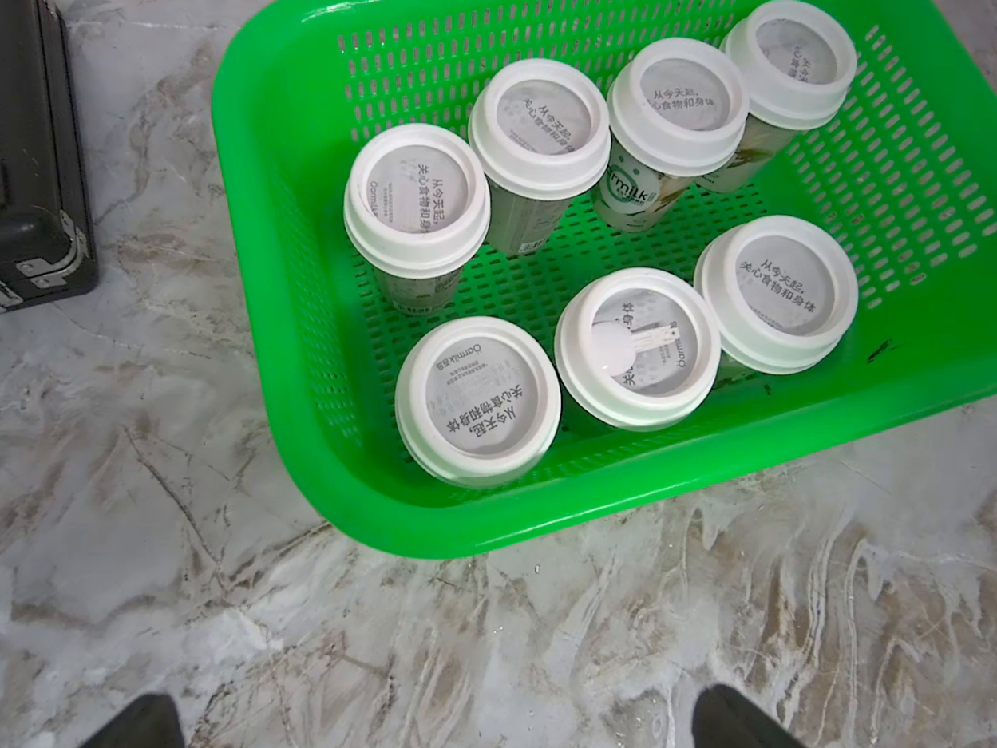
> To get my fingers lined up with the basket seven cups at (476,400), which way and how far do I move sideways? Reply in plain English.
The TCP must translate sideways to align with the basket seven cups at (476,400), by 1.8 cm right.
> What's the depth to the basket seven cups at (476,400)? Reply in plain English.
The camera sees the basket seven cups at (476,400) at a depth of 23.3 cm.
